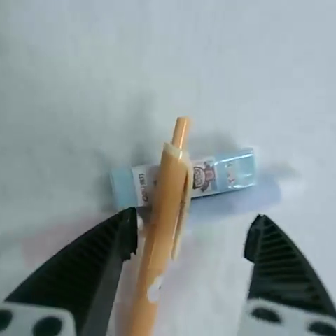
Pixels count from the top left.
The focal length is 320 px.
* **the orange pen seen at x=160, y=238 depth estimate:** 14.3 cm
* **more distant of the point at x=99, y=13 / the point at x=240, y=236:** the point at x=240, y=236
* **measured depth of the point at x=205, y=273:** 16.2 cm
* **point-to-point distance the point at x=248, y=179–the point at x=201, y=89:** 4.7 cm
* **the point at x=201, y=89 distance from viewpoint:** 14.2 cm
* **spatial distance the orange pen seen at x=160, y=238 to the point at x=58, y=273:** 5.8 cm
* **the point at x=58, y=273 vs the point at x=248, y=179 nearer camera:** the point at x=58, y=273
